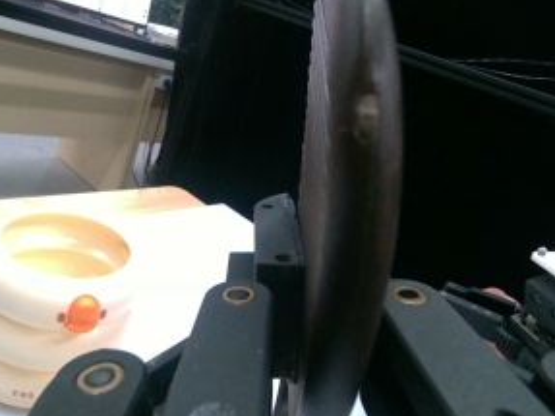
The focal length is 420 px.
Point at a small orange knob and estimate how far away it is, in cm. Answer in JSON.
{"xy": [82, 310], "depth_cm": 22.8}
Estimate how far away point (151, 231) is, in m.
0.517
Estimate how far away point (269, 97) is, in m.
1.407
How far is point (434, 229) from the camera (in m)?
1.168
